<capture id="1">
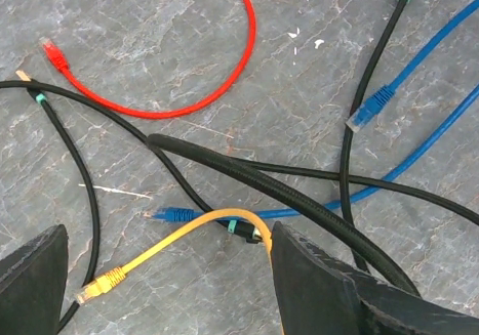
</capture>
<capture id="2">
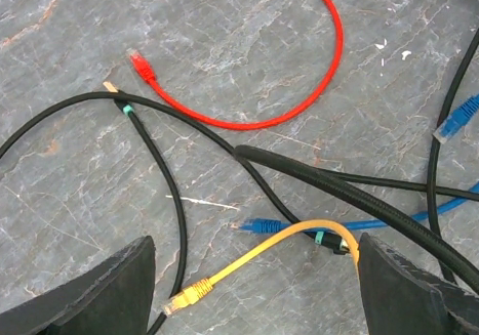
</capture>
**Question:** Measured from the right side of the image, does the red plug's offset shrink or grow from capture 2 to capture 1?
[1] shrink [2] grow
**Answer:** [2]

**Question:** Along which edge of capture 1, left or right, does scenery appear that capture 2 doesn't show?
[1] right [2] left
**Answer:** [1]

